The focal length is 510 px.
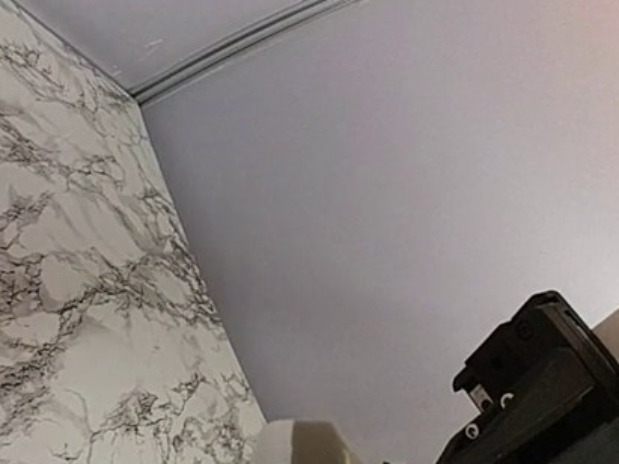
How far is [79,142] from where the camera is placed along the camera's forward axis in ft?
1.84

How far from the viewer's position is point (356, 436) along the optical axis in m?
0.77

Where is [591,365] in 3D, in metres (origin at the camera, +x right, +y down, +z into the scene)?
(0.098, 0.047, 0.155)

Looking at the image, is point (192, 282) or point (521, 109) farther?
point (521, 109)

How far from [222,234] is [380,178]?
0.28m

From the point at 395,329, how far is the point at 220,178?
387mm

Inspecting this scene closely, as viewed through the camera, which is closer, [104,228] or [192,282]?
[104,228]

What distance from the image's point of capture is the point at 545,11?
82.8cm

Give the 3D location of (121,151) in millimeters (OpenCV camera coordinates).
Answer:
(-268, -114, 684)

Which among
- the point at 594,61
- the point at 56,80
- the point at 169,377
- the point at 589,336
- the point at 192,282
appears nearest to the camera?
the point at 589,336

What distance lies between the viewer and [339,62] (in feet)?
2.85

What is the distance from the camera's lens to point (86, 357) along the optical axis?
0.40 metres

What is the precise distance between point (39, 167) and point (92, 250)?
101mm

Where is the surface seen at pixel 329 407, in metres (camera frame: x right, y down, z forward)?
(0.031, 0.281, 0.783)

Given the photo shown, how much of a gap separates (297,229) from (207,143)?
0.23 meters

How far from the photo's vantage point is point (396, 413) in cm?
77.0

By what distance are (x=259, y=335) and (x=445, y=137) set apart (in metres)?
0.45

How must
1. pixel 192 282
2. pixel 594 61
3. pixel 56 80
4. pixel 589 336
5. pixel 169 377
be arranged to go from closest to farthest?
1. pixel 589 336
2. pixel 169 377
3. pixel 56 80
4. pixel 192 282
5. pixel 594 61

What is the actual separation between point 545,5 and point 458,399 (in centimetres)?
73.4

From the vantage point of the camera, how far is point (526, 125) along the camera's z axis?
807mm

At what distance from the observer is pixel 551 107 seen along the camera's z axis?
0.81 metres

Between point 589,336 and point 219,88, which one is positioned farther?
point 219,88

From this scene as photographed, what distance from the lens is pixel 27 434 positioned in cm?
28.5
